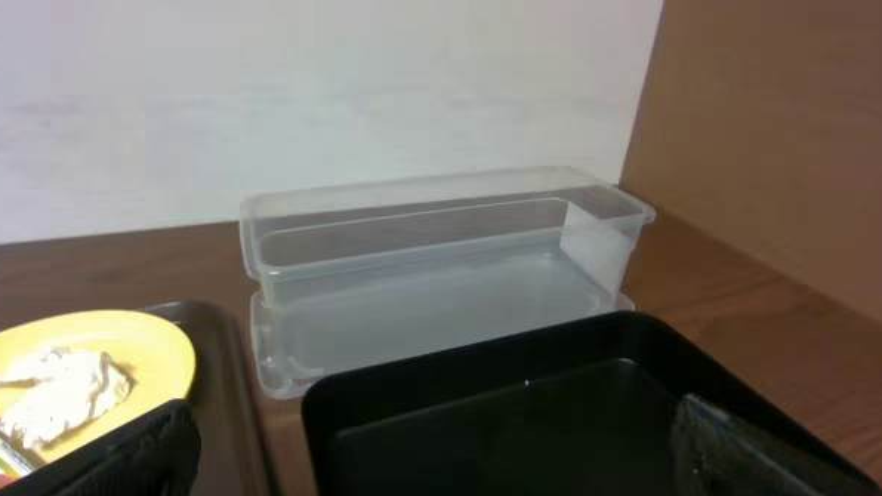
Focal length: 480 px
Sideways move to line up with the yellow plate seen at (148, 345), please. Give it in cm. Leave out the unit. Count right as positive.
-21
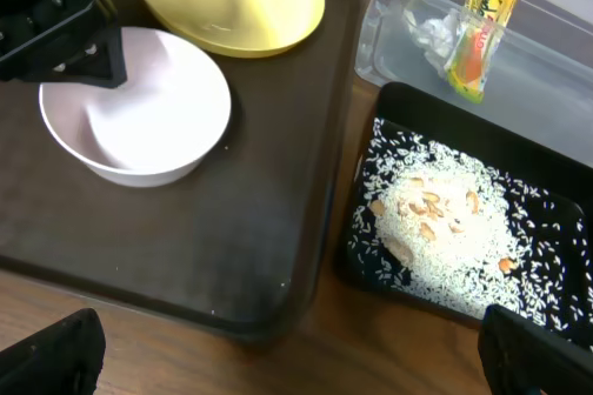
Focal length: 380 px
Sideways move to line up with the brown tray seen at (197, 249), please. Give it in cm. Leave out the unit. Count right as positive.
-6
